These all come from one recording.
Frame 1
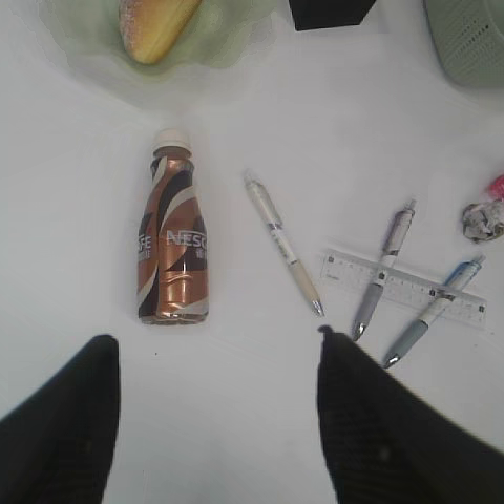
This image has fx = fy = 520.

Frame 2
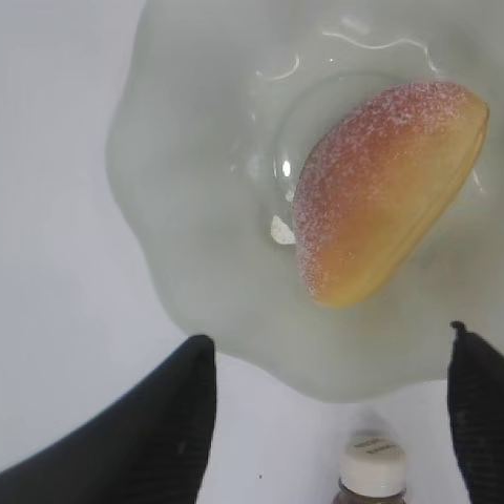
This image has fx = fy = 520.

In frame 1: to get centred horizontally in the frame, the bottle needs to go right.
